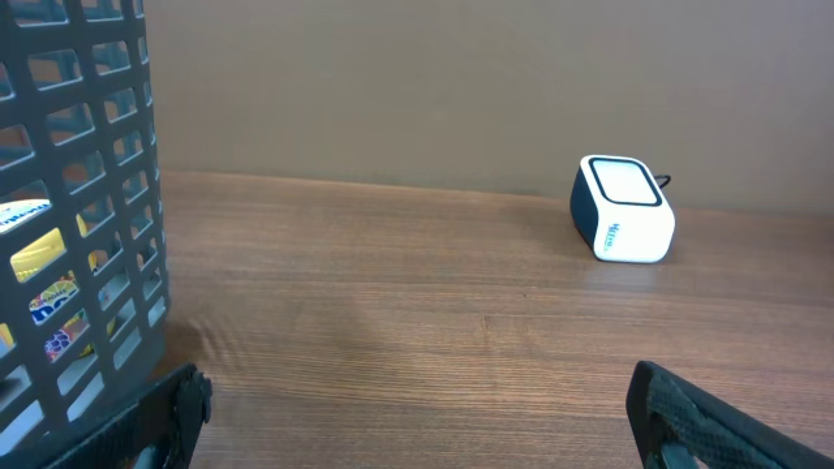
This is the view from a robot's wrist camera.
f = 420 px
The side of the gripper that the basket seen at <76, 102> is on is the left.
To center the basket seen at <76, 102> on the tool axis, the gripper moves 13.9 cm to the left and 4.6 cm up.
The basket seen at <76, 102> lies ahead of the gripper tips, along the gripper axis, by 10.6 cm.
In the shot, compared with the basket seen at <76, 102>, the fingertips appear lower.
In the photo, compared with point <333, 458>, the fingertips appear higher.
